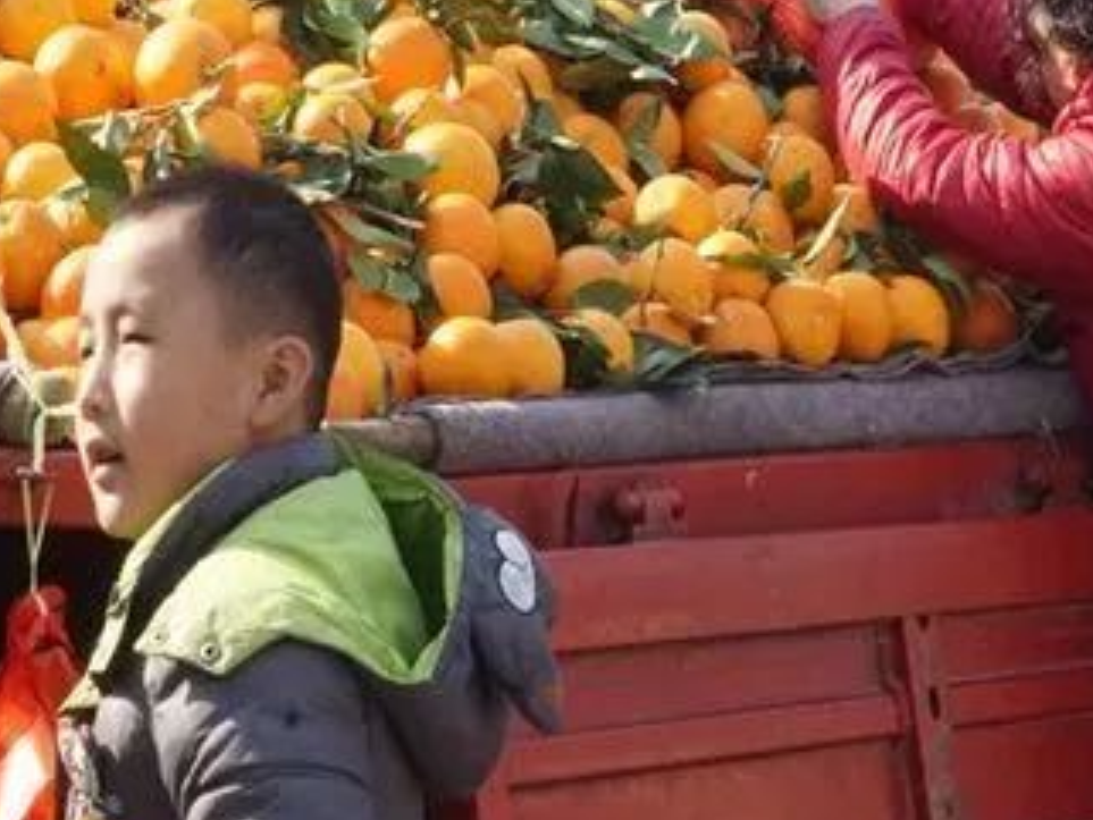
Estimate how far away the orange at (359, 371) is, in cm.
393.8
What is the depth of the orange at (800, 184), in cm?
487.9
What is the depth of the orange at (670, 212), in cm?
468.4
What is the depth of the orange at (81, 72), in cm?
452.0
